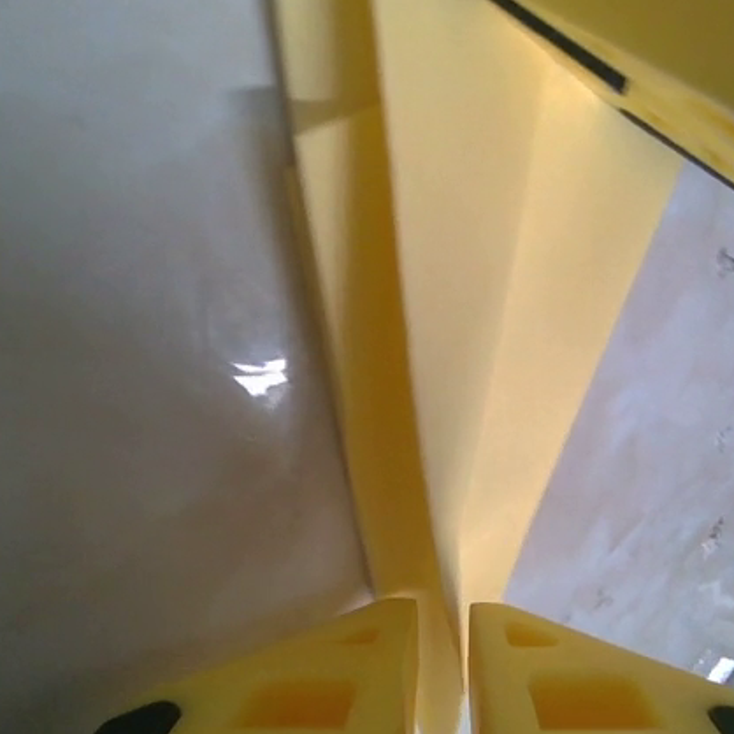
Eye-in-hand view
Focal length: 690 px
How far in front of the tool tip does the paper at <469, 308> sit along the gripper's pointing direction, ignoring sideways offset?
Approximately 1.0 cm
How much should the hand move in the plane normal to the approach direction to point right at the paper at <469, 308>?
0.3 cm right / 4.3 cm up
